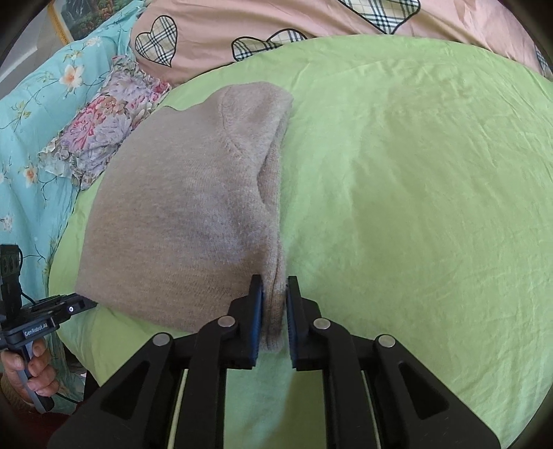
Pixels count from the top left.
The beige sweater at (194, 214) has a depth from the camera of 5.2in.
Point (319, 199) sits 6.4in from the camera.
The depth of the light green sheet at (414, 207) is 4.8in.
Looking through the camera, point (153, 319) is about 4.6in away.
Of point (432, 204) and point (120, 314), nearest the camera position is point (432, 204).
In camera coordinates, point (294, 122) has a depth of 9.0in.
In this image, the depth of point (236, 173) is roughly 5.1in.
